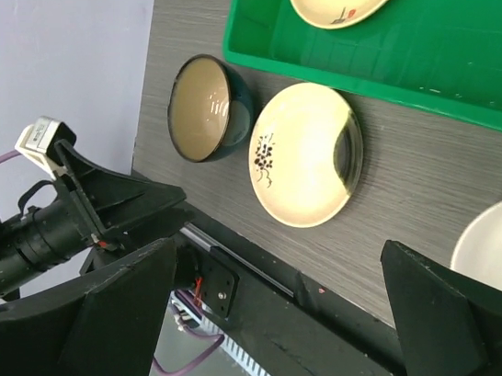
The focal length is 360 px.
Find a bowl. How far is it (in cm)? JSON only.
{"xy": [211, 119], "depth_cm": 41.4}
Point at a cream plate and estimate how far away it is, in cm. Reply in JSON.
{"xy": [305, 146], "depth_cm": 39.5}
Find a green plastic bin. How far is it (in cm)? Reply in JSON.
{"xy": [483, 55], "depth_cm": 27.6}
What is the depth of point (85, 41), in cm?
60.3
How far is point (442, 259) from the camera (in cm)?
30.5
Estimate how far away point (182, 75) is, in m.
0.440
